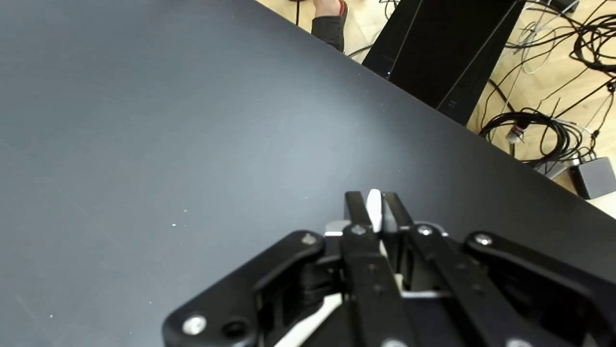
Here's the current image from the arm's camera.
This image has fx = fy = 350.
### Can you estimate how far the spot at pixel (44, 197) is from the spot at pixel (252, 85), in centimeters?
18.3 cm

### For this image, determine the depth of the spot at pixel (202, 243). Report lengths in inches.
10.3 in

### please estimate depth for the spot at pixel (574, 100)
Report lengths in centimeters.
125.5 cm

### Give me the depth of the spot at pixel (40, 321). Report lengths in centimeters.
23.6 cm

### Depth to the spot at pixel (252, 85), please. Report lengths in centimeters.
31.4 cm

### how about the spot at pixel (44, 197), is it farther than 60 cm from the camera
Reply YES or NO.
NO

